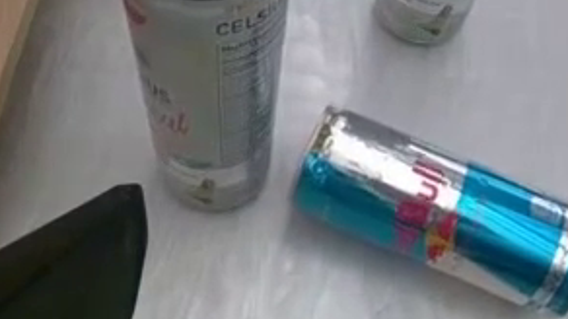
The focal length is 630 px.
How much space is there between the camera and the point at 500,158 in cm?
34.9

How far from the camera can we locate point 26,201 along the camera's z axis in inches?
12.61

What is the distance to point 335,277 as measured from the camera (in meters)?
0.31

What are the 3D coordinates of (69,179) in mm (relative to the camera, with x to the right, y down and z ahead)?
(-110, 10, 328)

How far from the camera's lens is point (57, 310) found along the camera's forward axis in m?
0.08

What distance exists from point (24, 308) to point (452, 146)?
1.012ft

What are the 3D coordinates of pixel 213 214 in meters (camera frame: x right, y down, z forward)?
(-0.036, 0.028, 0.323)

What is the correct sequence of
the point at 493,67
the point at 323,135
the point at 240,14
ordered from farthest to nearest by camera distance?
the point at 493,67, the point at 323,135, the point at 240,14

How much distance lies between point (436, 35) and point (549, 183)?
106 mm

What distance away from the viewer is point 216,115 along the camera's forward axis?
236 mm

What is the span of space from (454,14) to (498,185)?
0.12m

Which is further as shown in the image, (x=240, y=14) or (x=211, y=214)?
(x=211, y=214)

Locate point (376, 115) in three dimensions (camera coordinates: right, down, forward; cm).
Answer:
(5.3, -2.5, 35.7)

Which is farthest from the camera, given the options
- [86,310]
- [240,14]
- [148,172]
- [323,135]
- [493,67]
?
[493,67]

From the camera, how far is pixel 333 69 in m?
0.37

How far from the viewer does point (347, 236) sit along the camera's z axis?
12.67 inches

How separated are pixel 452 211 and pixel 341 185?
0.05 meters

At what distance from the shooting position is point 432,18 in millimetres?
355

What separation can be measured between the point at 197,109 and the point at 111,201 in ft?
0.45

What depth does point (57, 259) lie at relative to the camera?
0.08m

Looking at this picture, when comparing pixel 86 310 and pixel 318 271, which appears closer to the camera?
pixel 86 310

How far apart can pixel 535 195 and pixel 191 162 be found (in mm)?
157
